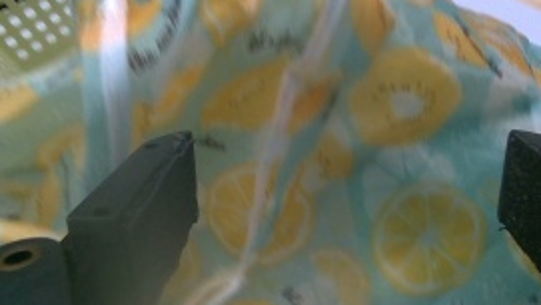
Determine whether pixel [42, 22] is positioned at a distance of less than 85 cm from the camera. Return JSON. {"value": true}
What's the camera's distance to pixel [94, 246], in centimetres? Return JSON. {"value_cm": 7.0}
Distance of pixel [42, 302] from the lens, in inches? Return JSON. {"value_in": 2.3}
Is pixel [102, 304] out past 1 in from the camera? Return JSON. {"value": true}
